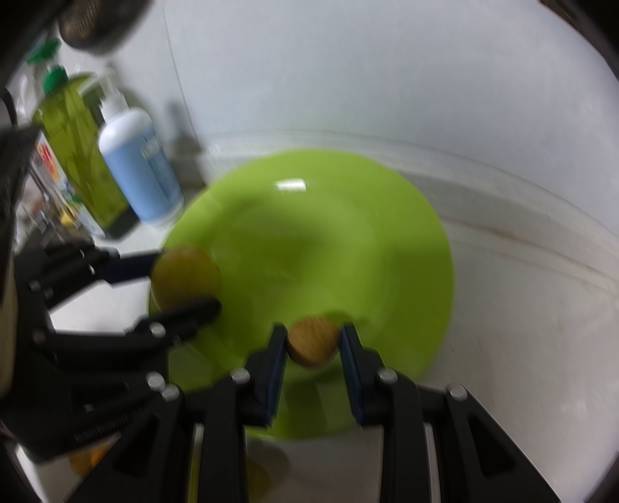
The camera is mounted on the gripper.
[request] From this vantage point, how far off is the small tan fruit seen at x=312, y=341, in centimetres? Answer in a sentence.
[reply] In camera coordinates, the small tan fruit seen at x=312, y=341 has a depth of 10 cm.
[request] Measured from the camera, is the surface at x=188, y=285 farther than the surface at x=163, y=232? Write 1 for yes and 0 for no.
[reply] 0
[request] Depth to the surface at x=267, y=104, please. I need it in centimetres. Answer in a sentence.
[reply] Seen from the camera, the surface at x=267, y=104 lies at a depth of 18 cm.
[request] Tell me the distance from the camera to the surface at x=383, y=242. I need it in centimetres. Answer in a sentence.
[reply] From the lens, the surface at x=383, y=242 is about 16 cm away.
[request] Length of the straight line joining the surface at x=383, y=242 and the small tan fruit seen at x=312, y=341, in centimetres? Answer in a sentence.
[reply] The real-world distance between the surface at x=383, y=242 and the small tan fruit seen at x=312, y=341 is approximately 9 cm.
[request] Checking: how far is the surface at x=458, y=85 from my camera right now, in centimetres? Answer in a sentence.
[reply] Measured from the camera, the surface at x=458, y=85 is 11 cm away.
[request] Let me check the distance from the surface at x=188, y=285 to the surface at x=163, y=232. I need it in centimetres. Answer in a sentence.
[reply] The surface at x=188, y=285 and the surface at x=163, y=232 sit about 15 cm from each other.
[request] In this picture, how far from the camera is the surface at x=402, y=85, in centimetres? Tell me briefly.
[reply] The scene depth at the surface at x=402, y=85 is 13 cm.
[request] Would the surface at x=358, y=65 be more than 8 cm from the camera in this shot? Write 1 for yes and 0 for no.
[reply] 1
